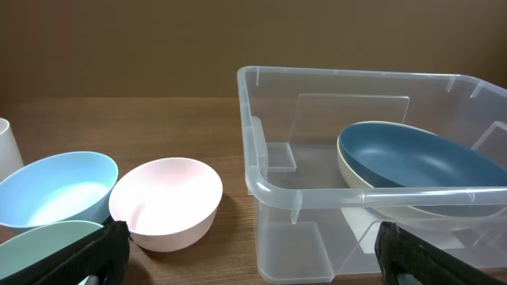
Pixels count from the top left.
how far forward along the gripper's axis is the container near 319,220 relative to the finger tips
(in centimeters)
About 7.3 cm.
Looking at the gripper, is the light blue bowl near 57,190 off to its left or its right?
From what I can see, left.
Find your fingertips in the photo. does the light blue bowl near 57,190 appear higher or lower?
The light blue bowl near 57,190 is higher in the photo.
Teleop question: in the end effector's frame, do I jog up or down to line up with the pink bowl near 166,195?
For pointing at the pink bowl near 166,195, the required vertical shift in gripper coordinates is down.
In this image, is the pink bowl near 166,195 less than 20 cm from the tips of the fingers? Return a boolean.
False
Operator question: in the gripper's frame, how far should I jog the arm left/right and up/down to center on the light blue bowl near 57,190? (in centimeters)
It's 25.2 cm to the left and 12.6 cm down in the gripper's frame.
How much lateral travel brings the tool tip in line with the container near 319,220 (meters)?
0.049 m to the right or so.
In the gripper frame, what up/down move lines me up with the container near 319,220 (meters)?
The up/down offset of the container near 319,220 from the tool axis, in the gripper's own frame, is 0.061 m down.
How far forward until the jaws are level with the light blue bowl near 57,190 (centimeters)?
19.5 cm ahead.
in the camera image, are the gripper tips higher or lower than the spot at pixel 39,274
In the camera image, the gripper tips appear higher than the spot at pixel 39,274.
